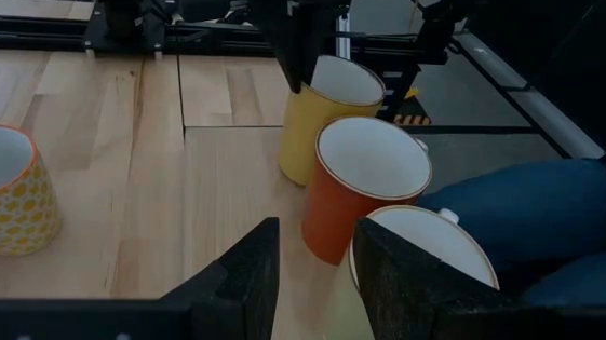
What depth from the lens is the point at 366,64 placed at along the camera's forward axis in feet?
2.385

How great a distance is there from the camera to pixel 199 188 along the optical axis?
37.7cm

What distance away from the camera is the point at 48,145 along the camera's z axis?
0.429 m

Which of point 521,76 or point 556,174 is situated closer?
point 556,174

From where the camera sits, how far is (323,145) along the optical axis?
28.5cm

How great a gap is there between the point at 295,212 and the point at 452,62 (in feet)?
9.100

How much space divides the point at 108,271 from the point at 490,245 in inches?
23.96

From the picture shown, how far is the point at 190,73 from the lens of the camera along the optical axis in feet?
1.927

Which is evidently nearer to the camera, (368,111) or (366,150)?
(366,150)

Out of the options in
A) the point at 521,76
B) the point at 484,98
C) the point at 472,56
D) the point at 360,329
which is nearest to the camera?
the point at 360,329

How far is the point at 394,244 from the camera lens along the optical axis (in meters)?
0.086

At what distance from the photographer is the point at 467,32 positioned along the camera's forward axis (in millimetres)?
3139

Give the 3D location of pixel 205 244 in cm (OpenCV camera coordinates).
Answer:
(-9.4, 7.2, 33.4)

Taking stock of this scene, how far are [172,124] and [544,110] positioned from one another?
8.823 ft

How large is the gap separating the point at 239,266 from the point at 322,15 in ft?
0.870

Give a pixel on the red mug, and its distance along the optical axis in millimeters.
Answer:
(369, 184), 266 millimeters

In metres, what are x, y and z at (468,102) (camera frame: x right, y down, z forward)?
(1.098, -0.453, 2.367)

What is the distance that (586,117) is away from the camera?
2.248m
